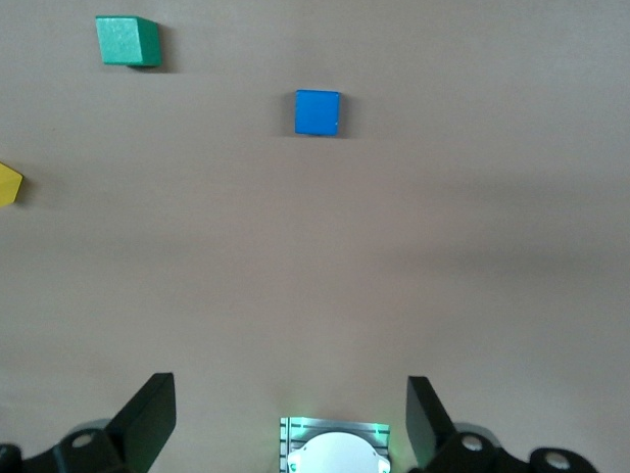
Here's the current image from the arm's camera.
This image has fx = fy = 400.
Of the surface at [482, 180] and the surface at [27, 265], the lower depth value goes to the surface at [482, 180].
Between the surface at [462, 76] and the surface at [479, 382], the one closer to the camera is the surface at [462, 76].
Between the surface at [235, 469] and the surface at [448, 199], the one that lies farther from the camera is the surface at [235, 469].
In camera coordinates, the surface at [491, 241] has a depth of 55.5 centimetres.
